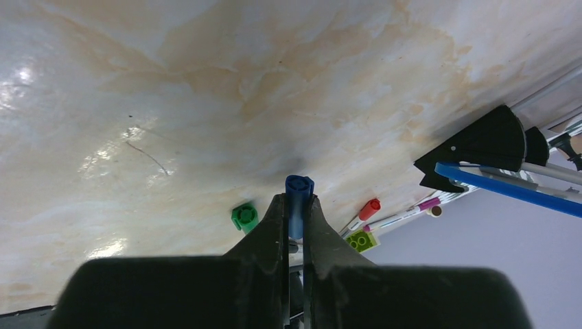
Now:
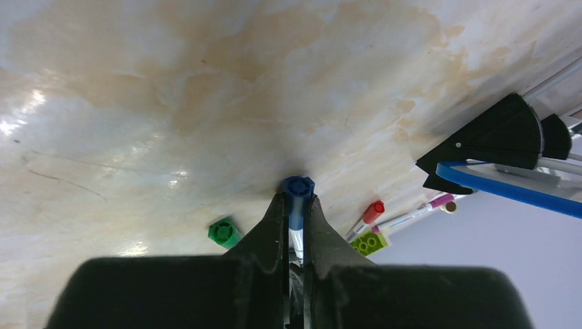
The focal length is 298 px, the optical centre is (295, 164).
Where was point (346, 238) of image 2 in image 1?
[341, 234]
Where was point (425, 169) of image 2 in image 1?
[422, 169]
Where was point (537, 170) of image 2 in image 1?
[519, 174]
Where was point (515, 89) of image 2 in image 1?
[504, 101]
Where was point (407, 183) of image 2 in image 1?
[402, 183]
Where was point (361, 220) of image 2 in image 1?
[357, 217]
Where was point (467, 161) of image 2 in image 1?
[459, 163]
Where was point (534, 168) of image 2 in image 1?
[518, 171]
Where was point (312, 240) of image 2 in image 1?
on the gripper
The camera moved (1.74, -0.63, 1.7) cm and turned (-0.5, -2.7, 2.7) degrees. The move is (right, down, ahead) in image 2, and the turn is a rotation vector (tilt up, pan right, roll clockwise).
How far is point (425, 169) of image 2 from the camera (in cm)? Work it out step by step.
Same point in image 1: (422, 169)
Lens distortion: small
Corrected for the turn = (422, 169) rotated by (0.5, 2.7, -2.7) degrees = (439, 160)
Disparity in x = 439 - 425 = 14 px
Pixels from centre = 439 - 295 = 144 px
Depth = (focal length * move right - pixels from centre * move ahead) / disparity = (298 * 1.74 - 144 * 1.7) / 14 = (518.52 - 244.8) / 14 = 273.72 / 14 = 19.6 cm
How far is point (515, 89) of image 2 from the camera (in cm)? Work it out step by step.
Same point in image 1: (504, 101)
Lens distortion: small
Corrected for the turn = (504, 101) rotated by (0.5, 2.7, -2.7) degrees = (523, 86)
Disparity in x = 523 - 515 = 8 px, too small to triangulate
Depth ~ 15.9 cm
